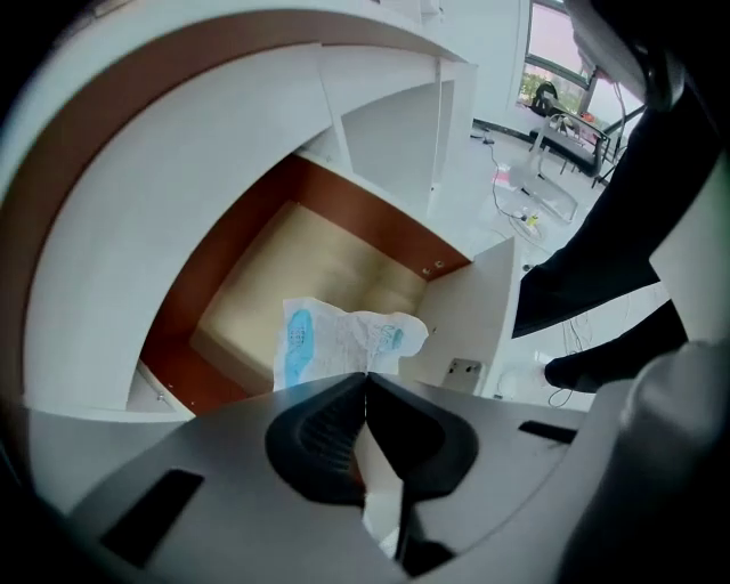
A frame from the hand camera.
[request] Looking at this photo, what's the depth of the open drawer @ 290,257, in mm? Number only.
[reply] 257
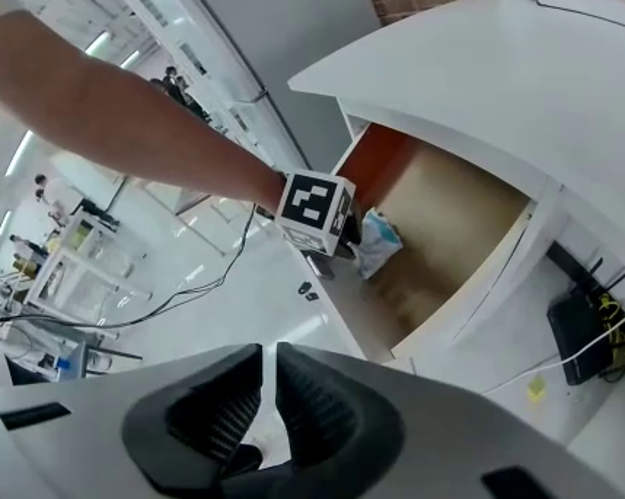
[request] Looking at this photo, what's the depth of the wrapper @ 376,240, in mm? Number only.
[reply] 410
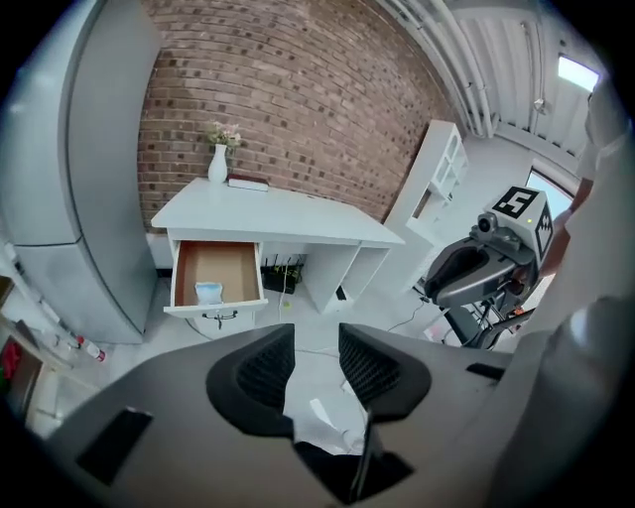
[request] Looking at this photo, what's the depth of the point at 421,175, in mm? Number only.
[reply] 1289
